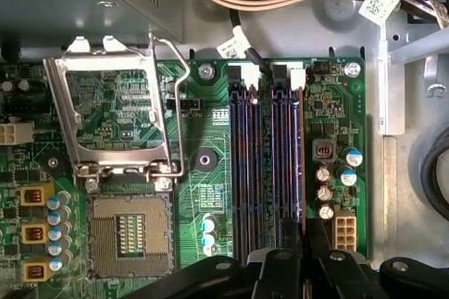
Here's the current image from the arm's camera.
If things can only be pushed rightward in the camera's view, which of the ram or the CPU socket should be pushed to widen the gap between them?

the ram

Suppose the photo is turned upside down. Does the CPU socket end up nearer the bottom than the ram?

no

From the camera's view, which side of the ram should you push, right or left, to slide it toward the CPU socket?

right

Moving your eyes downward from the top of the picture, which do you hit first: the CPU socket or the ram?

the ram

